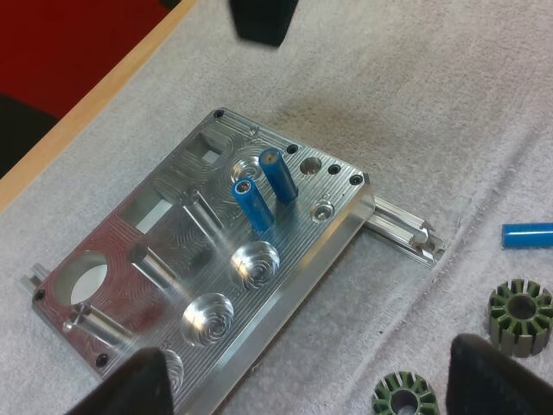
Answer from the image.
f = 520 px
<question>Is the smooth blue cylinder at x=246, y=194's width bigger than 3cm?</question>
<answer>Nope</answer>
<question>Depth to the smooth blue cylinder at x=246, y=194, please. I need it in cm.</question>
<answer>37.4cm</answer>
